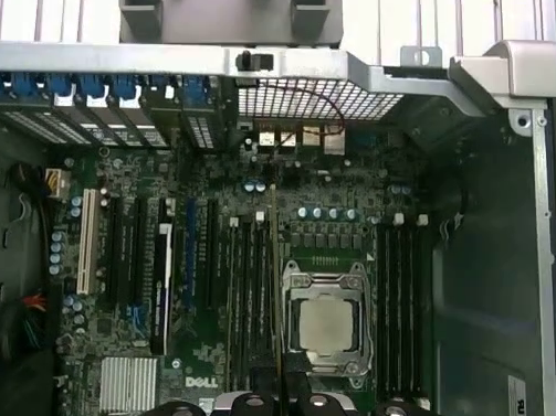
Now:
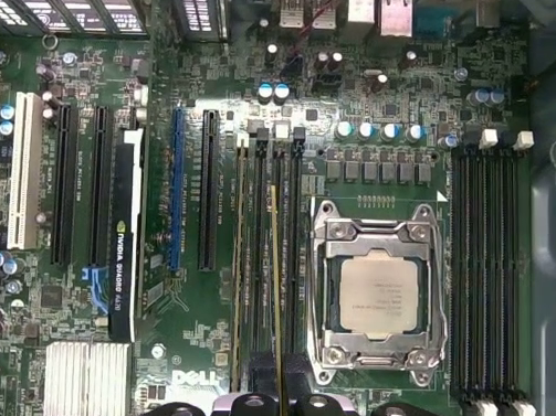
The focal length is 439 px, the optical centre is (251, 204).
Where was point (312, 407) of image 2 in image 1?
on the gripper
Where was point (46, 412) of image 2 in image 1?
[101, 405]
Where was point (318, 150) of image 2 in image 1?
[286, 226]
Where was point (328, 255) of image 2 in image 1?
[292, 298]
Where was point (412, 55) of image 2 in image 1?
[348, 163]
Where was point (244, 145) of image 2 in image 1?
[235, 225]
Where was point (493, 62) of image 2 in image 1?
[406, 164]
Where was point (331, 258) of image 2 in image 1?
[293, 300]
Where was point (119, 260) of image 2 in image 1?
[158, 305]
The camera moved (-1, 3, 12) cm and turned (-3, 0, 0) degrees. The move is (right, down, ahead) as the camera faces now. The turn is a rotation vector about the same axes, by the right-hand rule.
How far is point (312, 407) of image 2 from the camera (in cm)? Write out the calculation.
Match in image 1: it moves with the camera, so can't triangulate
Depth by eye ≈ 11.3 cm
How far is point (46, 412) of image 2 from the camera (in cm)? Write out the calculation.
Match in image 1: (101, 405)
Lens distortion: small
Corrected for the turn = (101, 405) rotated by (3, 0, 0) degrees = (104, 378)
Parallax in x = 104 − 46 = 58 px
Pixels from centre = 104 − 251 = -147 px
Depth = (focal length × move right − pixels from centre × move ahead) ÷ parallax = (439 × (-1) − (-147) × 12) ÷ 58 = (-439 − (-1764)) ÷ 58 = 1325 ÷ 58 = 22.8 cm
